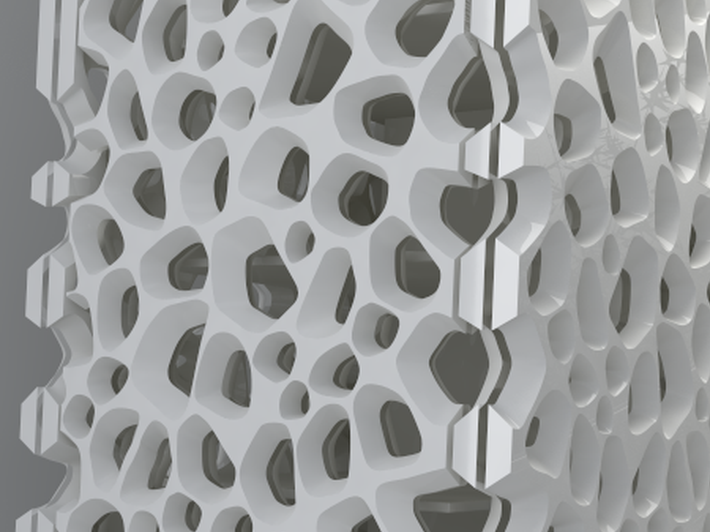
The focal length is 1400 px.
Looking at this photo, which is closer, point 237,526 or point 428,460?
point 428,460

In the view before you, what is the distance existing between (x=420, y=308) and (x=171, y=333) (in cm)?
65

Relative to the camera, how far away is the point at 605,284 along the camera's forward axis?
270cm

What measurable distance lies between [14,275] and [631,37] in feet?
7.67

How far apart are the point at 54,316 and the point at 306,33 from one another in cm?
85

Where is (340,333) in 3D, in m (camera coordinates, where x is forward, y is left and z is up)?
(2.64, 0.03, -0.13)

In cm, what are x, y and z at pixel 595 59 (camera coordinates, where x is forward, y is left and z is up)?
(289, -49, 42)

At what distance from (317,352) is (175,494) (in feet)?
1.51

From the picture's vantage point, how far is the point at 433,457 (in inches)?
98.1

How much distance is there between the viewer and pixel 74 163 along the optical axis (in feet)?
10.4

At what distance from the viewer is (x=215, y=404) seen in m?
2.83

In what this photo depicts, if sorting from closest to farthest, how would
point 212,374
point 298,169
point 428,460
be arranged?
point 428,460 → point 212,374 → point 298,169

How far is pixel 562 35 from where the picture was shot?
2664mm

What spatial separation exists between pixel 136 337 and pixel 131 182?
0.35 metres

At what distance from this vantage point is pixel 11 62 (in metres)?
4.46

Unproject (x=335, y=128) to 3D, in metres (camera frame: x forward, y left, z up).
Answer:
(2.70, 0.04, 0.26)

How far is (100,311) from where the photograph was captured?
3038 millimetres

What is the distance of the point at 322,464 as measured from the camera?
269 cm

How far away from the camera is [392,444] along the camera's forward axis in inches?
104

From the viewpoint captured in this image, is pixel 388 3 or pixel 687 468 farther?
pixel 687 468

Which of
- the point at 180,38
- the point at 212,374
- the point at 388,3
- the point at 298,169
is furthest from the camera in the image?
the point at 298,169

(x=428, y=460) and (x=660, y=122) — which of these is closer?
(x=428, y=460)

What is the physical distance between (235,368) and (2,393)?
1.70m
